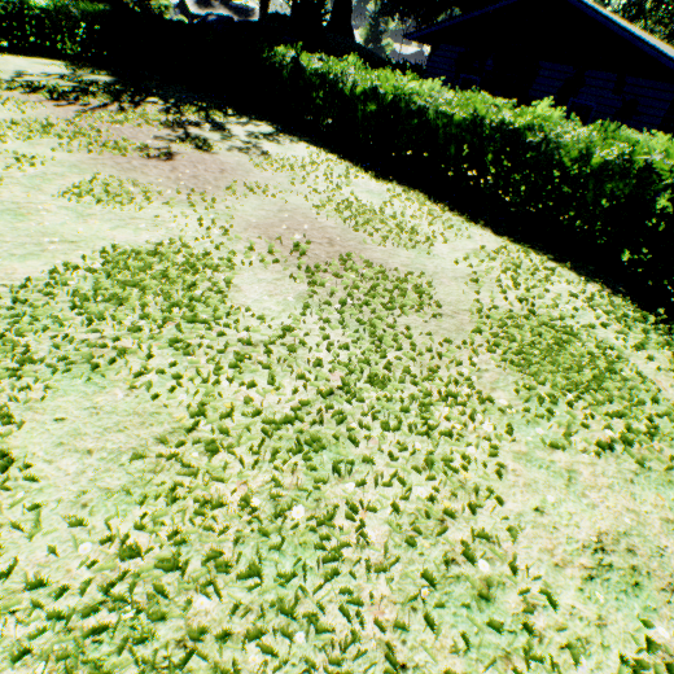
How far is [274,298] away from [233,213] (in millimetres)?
3158

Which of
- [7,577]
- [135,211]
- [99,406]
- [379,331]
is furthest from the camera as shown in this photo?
[135,211]

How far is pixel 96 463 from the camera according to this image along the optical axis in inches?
129

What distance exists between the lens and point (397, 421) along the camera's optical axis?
3.83 meters

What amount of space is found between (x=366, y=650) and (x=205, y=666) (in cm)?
87

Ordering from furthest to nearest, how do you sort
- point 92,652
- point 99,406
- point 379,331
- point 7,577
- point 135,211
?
1. point 135,211
2. point 379,331
3. point 99,406
4. point 7,577
5. point 92,652

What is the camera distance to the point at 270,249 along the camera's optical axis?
6.18 metres

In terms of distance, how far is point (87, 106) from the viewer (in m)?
12.4

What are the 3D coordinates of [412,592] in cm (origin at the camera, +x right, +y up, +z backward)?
(49, -164, -276)

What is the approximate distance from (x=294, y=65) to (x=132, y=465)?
15227mm

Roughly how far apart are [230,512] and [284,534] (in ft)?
1.42

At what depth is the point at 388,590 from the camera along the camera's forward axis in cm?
275

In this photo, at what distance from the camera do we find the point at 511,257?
775cm

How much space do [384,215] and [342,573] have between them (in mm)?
7022

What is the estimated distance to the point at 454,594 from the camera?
9.21ft

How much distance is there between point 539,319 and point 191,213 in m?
6.10

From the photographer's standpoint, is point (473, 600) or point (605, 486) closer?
point (473, 600)

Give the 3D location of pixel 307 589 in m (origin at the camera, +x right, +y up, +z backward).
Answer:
(-0.18, -1.55, -2.67)

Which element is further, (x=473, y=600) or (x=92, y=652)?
(x=473, y=600)

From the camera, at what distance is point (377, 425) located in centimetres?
383

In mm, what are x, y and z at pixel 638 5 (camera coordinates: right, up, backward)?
(39209, 43145, -50580)

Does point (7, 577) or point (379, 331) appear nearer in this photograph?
point (7, 577)

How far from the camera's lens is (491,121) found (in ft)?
31.5
